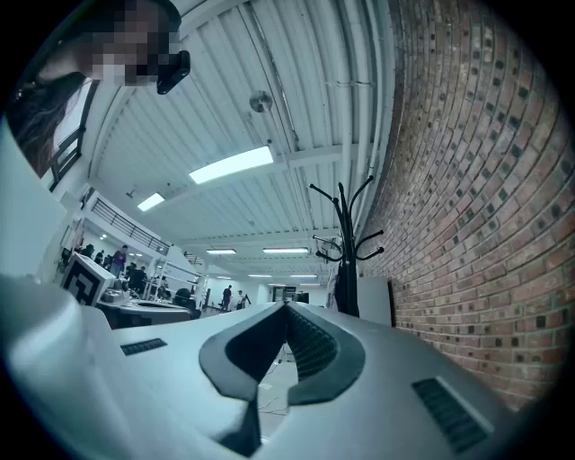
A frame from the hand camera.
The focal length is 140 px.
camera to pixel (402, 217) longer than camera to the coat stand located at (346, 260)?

Yes.

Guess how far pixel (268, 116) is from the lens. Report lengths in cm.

Roughly 125.8 cm.

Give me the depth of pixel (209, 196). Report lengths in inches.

It's 96.4 in away.

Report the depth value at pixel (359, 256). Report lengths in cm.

Maybe 269.8 cm.

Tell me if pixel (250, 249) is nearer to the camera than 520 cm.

Yes.

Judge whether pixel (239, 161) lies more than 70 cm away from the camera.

Yes.

